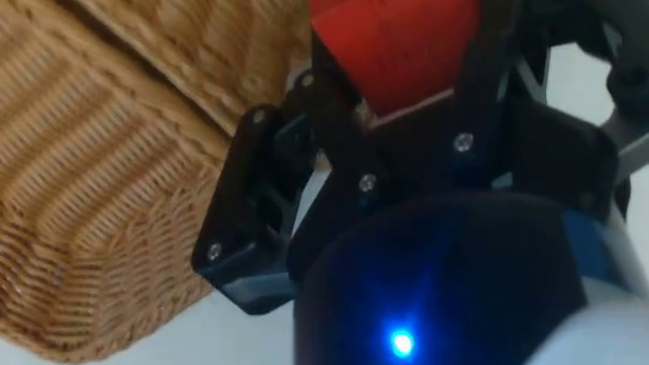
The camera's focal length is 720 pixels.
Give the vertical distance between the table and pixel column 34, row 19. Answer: 52 millimeters.
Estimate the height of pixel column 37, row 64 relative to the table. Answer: 0 millimeters.
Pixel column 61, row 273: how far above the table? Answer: 18 millimeters.
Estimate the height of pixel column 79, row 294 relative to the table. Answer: 29 millimeters.
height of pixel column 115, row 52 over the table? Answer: 50 millimeters.
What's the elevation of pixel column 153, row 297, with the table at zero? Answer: 53 millimeters.
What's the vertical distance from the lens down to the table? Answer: 304 millimeters.
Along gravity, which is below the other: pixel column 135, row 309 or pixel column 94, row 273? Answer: Pixel column 94, row 273.
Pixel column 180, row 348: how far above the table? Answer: 0 millimeters.
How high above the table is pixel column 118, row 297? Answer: 39 millimeters.
